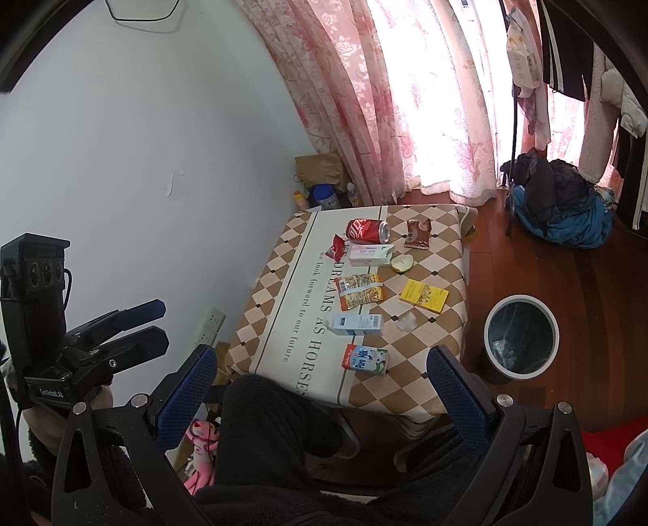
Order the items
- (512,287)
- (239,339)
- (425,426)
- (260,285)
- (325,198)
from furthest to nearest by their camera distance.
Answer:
(325,198) > (512,287) > (260,285) > (239,339) > (425,426)

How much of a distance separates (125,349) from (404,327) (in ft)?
1.57

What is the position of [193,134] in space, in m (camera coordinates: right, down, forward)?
(-0.522, -0.568, 0.800)

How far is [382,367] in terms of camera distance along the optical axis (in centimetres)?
43.4

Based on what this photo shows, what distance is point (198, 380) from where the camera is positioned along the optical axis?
0.274 feet

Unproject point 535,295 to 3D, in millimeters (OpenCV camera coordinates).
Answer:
(877, 87, 751)

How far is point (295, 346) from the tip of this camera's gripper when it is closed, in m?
0.47

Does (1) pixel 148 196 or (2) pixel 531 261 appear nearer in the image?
(1) pixel 148 196

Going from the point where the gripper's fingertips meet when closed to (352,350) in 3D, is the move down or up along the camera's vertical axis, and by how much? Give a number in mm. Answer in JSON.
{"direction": "down", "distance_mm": 115}

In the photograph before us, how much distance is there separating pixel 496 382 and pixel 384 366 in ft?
1.82

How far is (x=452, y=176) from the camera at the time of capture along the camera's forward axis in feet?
3.60

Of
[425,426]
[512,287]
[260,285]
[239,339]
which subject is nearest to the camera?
[425,426]

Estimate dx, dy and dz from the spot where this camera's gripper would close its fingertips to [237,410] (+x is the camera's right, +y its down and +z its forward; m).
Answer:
(-0.154, 0.208, 0.255)

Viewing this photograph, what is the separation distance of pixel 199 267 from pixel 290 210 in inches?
26.67

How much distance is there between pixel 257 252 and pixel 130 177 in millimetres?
712

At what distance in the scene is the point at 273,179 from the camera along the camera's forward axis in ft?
4.11

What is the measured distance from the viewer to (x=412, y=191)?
4.485ft

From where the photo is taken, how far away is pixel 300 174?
4.703 feet

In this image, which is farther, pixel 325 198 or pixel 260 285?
pixel 325 198

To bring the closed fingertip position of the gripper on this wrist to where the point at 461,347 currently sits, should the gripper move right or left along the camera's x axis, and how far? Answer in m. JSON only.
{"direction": "right", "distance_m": 0.281}

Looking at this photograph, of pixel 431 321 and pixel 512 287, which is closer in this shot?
pixel 431 321

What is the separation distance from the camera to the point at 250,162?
1096mm

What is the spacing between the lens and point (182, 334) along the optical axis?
851 millimetres

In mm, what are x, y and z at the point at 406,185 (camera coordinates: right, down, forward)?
(483, -513, 1329)

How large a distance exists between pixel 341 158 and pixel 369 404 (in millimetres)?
1215

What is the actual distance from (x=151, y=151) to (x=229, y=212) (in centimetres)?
45.1

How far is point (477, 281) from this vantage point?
0.91 meters
